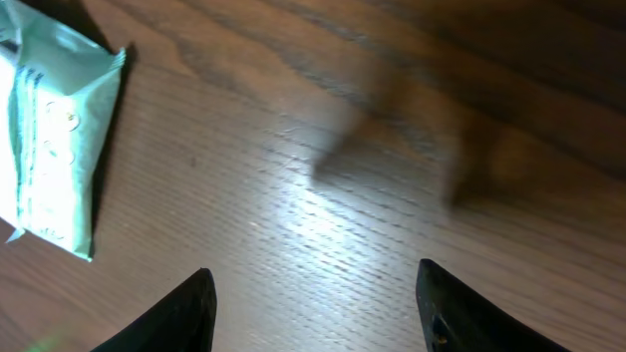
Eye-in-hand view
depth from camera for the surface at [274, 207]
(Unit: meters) ~0.135m
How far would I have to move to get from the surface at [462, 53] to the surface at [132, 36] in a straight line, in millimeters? ~126mm
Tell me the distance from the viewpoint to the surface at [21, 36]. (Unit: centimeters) ~12.3cm
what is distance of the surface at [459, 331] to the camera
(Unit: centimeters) ~7.1cm
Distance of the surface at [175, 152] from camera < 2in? Nope
